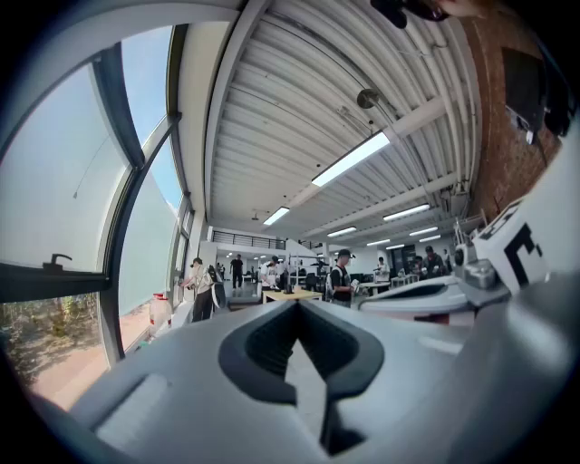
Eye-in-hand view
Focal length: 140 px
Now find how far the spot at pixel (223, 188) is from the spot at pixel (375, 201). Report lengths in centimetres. 351.1
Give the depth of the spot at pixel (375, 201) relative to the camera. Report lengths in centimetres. 303.7
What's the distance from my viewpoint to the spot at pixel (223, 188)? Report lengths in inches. 101.7
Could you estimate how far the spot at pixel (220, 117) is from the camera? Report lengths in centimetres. 112.6
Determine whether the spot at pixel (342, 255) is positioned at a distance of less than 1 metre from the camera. No
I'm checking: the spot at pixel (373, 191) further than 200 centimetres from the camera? Yes
